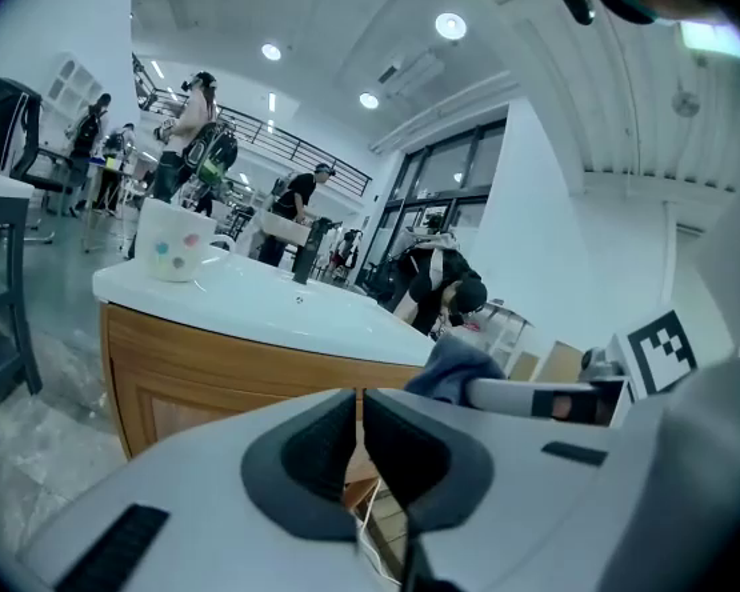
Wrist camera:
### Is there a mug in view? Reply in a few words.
Yes, there is.

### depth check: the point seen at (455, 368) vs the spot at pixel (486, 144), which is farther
The spot at pixel (486, 144)

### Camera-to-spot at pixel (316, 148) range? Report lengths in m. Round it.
Around 5.0 m

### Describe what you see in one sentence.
My gripper's dark fingers are in front of a white sink on a wooden cabinet with a spotted mug and a dark faucet, while several people stand or bend over in a large bright room behind it.

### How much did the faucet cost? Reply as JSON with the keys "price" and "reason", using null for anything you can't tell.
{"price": null, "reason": "The photo doesn't show what the faucet cost."}

